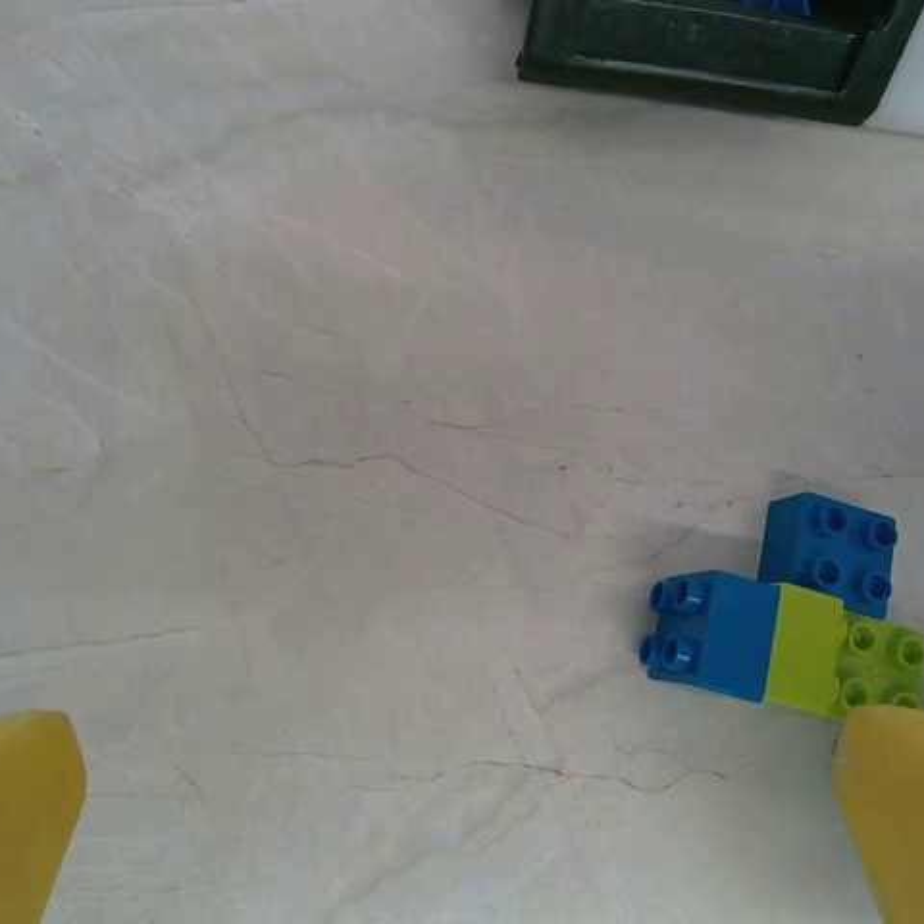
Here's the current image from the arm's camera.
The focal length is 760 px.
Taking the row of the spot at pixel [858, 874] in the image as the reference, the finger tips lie above it.
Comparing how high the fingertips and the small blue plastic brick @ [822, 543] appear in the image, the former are lower.
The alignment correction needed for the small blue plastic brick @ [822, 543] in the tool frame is 4.3 in right and 1.8 in down.
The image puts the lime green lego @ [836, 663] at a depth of 8.4 in.
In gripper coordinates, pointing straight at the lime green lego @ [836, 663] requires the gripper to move down.
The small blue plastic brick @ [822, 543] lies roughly 6.7 in from the fingertips.
